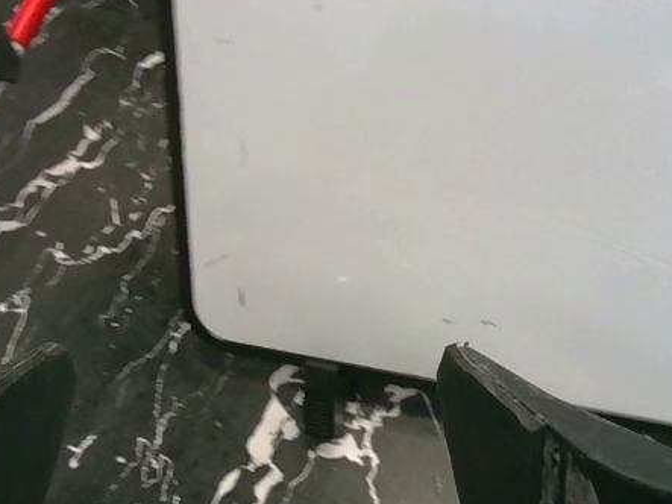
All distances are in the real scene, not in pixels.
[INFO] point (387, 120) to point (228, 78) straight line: 5.6 cm.
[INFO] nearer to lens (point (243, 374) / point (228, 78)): Point (228, 78).
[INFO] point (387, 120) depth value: 21.5 cm.
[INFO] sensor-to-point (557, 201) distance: 21.1 cm.
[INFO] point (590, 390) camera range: 23.4 cm.
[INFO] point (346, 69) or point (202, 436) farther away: Point (202, 436).
